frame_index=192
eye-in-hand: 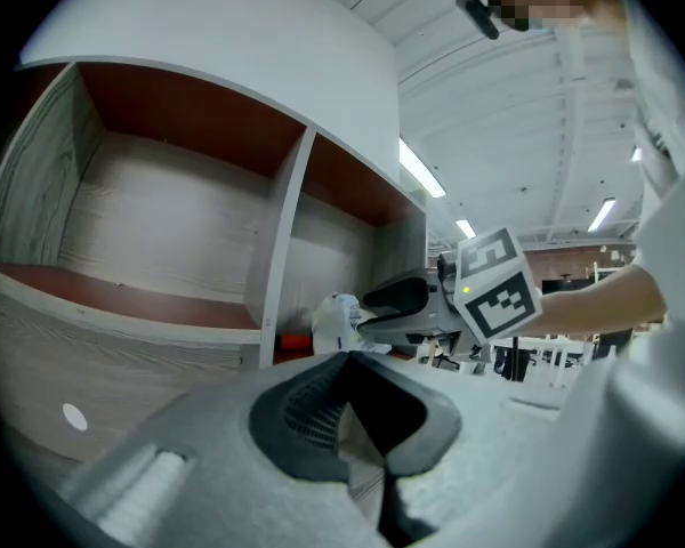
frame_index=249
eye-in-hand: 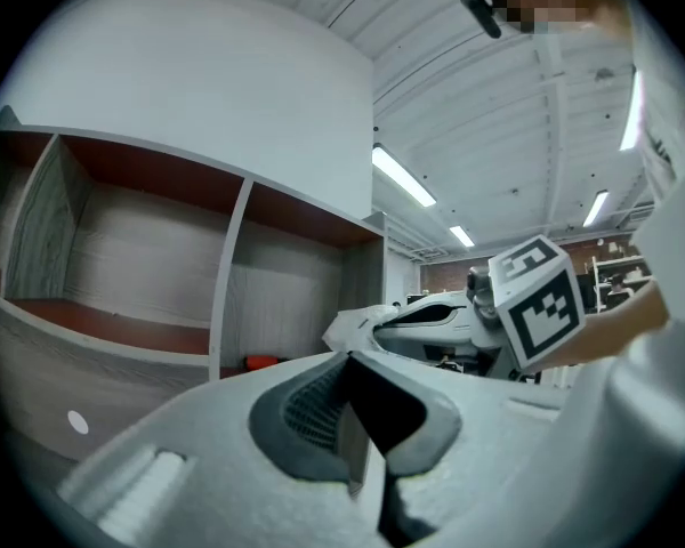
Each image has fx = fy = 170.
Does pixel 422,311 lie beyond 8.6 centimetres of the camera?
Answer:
yes
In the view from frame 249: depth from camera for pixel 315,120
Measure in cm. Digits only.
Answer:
41
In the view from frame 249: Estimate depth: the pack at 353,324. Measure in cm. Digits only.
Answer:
19
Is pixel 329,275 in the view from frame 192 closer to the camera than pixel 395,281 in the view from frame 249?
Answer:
yes
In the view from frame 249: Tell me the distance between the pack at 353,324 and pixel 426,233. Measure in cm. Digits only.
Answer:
419
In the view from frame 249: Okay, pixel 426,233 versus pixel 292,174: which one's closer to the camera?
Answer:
pixel 292,174
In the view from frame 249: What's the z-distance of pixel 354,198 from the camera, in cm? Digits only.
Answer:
47
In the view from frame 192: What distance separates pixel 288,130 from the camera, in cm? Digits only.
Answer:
15
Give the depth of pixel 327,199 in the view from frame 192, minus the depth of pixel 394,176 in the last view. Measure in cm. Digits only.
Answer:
-130
